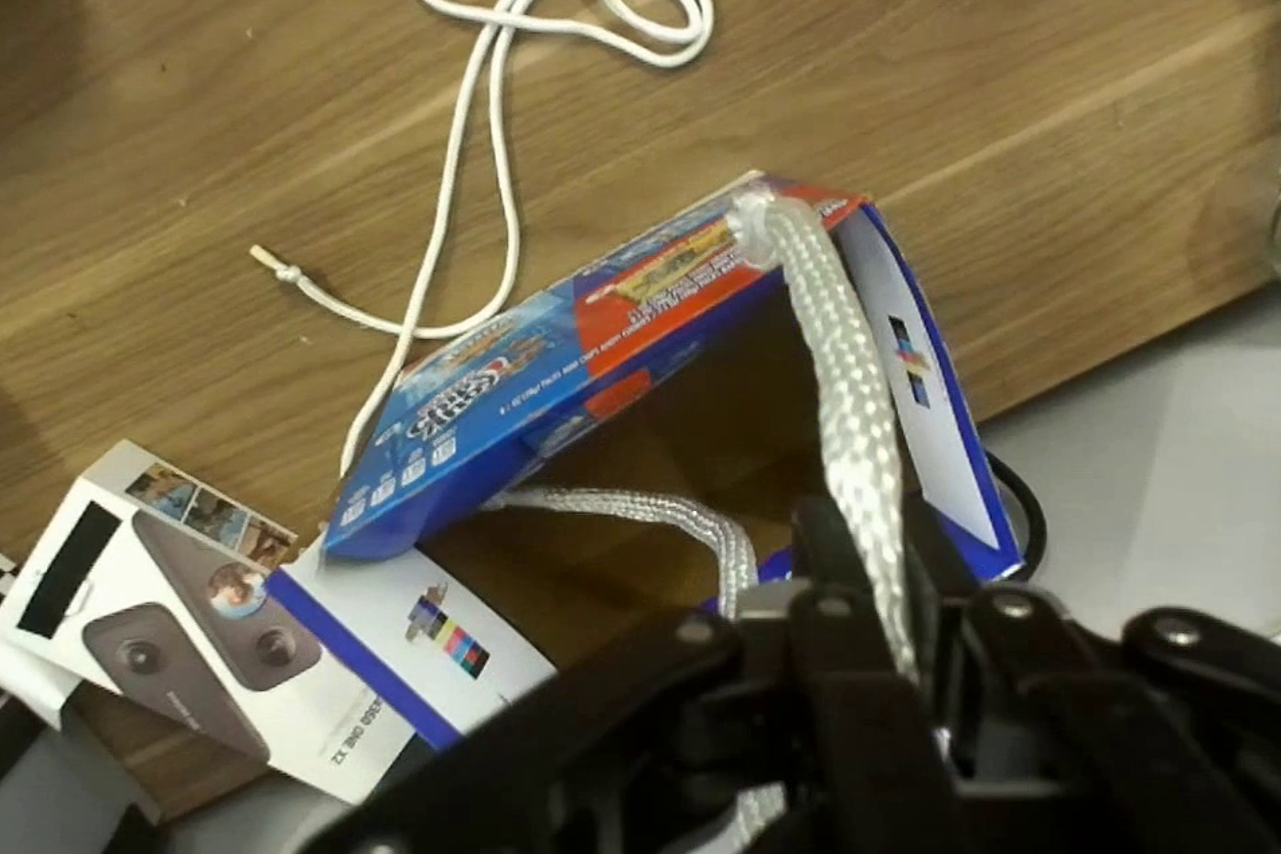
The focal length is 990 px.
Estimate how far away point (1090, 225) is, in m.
0.588
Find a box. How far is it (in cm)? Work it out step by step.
Position in the image: (143, 608)
Endpoints: (178, 720), (283, 528)
Size in pixels = √((283 − 178)² + (720 − 528)²) = 219 px
Physical size ≈ 12.3 cm
Depth = focal length × physical size / size in pixels = 990 × 12.3 / 219 = 55.6 cm
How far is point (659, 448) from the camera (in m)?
0.606
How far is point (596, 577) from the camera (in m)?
0.618
